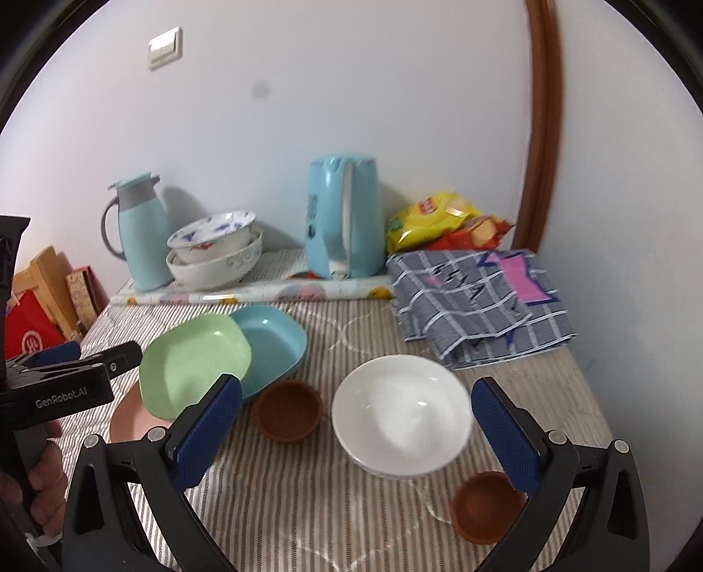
From where the camera sits, does the small brown bowl at pixel <288, 409> lie nearer than the point at <190, 220>? Yes or no?
yes
Is the striped counter at pixel <308, 506> in excess of 90 millimeters from the lens? Yes or no?
yes
Please tell me the depth of the checked cloth at pixel <479, 304> as seen from the camera. Report lengths in millimetres. Tell me briefly.
356 millimeters from the camera.
The point at <280, 294> nearer to the lens than the white bowl at pixel <400, 418>? Yes or no?
no
